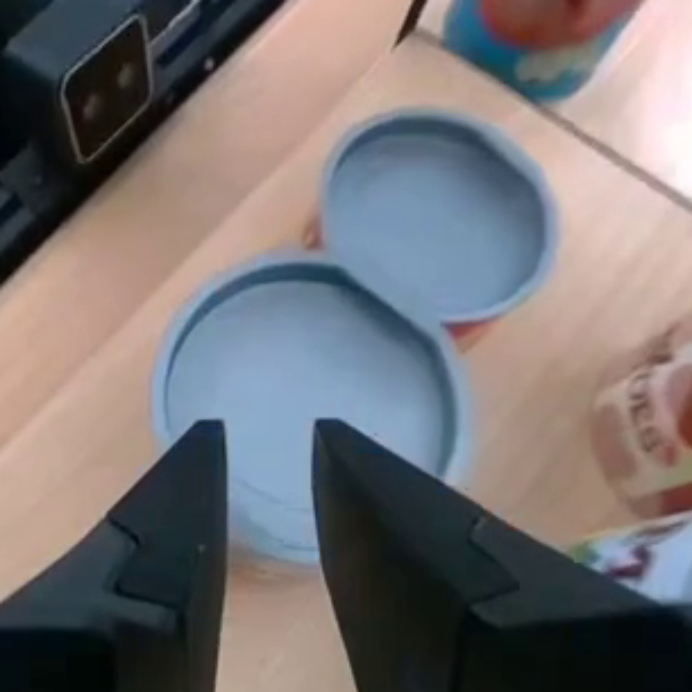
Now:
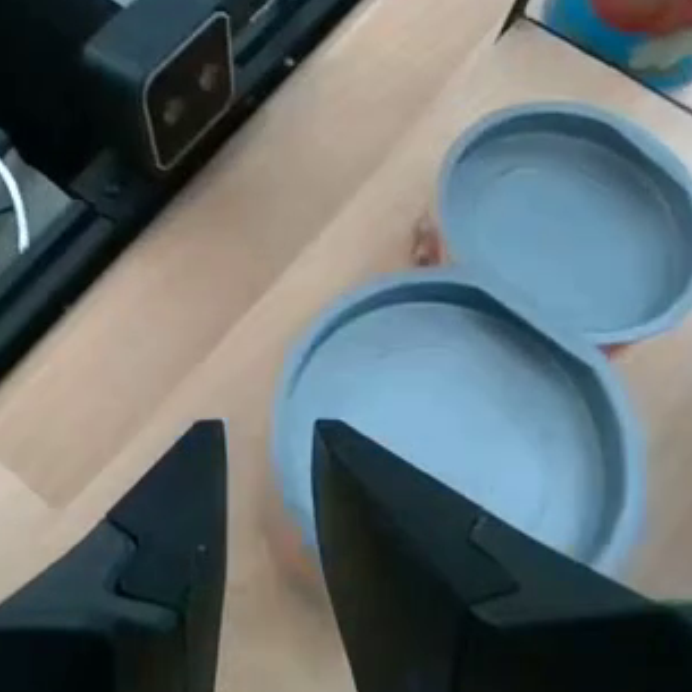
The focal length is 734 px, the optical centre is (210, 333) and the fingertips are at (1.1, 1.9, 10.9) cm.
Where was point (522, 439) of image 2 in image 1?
[378, 402]
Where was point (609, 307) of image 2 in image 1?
[464, 291]
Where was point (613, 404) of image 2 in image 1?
[451, 373]
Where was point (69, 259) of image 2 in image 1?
out of view
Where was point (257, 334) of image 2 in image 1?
[160, 312]
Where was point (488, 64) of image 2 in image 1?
[383, 72]
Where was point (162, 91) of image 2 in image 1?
[80, 88]
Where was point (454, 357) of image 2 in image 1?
[320, 330]
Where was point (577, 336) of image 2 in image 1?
[428, 315]
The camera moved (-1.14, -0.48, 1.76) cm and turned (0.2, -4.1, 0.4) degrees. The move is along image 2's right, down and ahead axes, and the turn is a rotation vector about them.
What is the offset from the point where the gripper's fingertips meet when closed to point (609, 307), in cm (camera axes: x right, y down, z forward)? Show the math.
Same point in image 1: (464, 291)
Lens distortion: small
Corrected for the turn = (464, 291) rotated by (-0.2, 4.1, -0.4) degrees = (524, 290)
Shift in x = 524 - 609 = -85 px
Pixels from centre = 524 - 210 = 314 px
Depth = (focal length · move right - pixels from centre · move ahead) / shift = (734 · (-1.14) - 314 · 1.76) / (-85) = (-836.76 - 552.64) / (-85) = -1389.4 / (-85) = 16.3 cm
Right of the camera = (x - centre x) · depth / focal length = (609 - 210) · 16.3 / 734 = 8.9 cm
Down from the camera = (y - centre y) · depth / focal length = (307 - 333) · 16.3 / 734 = -0.6 cm
Offset = (right, down, depth) - fingertips = (8.9, -0.6, 16.3) - (1.1, 1.9, 10.9) = (7.8, -2.5, 5.4) cm
Is that point where the fingertips would close? no
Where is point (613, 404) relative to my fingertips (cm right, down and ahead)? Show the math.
Same point in image 1: (451, 373)
Lens distortion: small
Corrected for the turn = (451, 373) rotated by (-0.2, 4.1, -0.4) degrees = (511, 375)
Shift in x = 511 - 613 = -102 px
Pixels from centre = 511 - 210 = 301 px
Depth = (focal length · move right - pixels from centre · move ahead) / shift = (734 · (-1.14) - 301 · 1.76) / (-102) = (-836.76 - 529.76) / (-102) = -1366.52 / (-102) = 13.4 cm
Right of the camera = (x - centre x) · depth / focal length = (613 - 210) · 13.4 / 734 = 7.4 cm
Down from the camera = (y - centre y) · depth / focal length = (404 - 333) · 13.4 / 734 = 1.3 cm
Offset = (right, down, depth) - fingertips = (7.4, 1.3, 13.4) - (1.1, 1.9, 10.9) = (6.3, -0.6, 2.5) cm
Is that point where the fingertips would close? no
